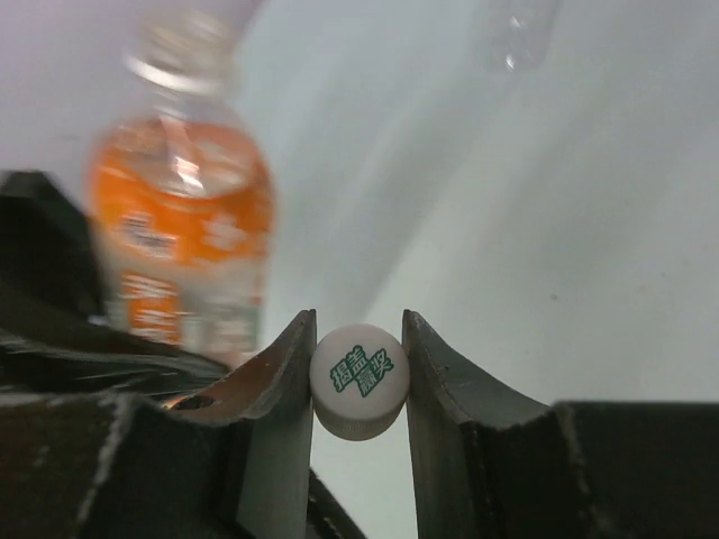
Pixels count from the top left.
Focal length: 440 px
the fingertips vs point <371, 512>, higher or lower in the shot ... Higher
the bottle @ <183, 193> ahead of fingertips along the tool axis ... 2.9 centimetres
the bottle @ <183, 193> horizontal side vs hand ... Left
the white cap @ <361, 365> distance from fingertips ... 3.0 centimetres
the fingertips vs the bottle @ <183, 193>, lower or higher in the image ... Lower
